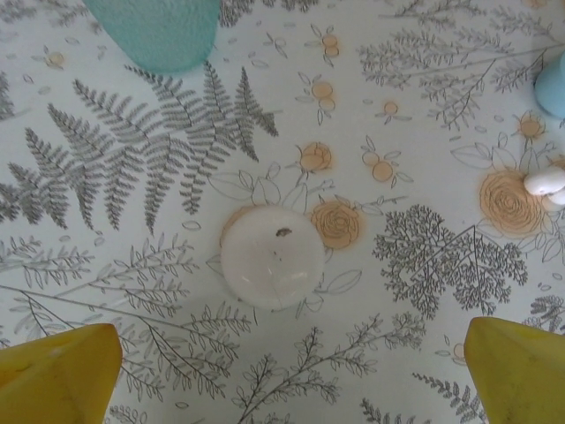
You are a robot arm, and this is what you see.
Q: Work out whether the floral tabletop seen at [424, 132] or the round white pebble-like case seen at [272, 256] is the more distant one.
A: floral tabletop
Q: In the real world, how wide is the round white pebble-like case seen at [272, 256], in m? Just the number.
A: 0.049
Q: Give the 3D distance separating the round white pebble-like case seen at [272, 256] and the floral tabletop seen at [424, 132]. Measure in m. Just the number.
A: 0.123
